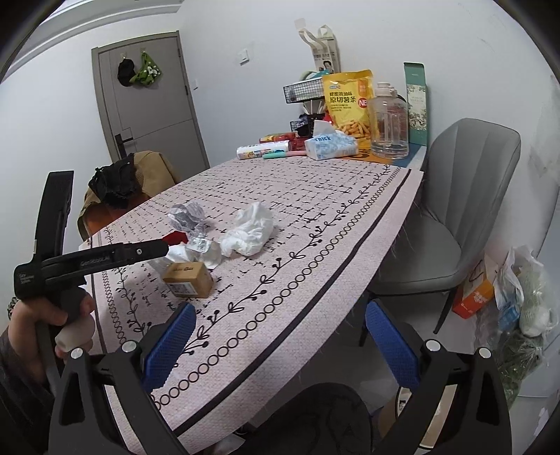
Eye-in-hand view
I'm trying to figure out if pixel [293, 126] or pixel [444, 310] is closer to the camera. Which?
Pixel [444, 310].
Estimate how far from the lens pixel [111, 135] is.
Roughly 1.179m.
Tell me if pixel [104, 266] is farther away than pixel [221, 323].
No.
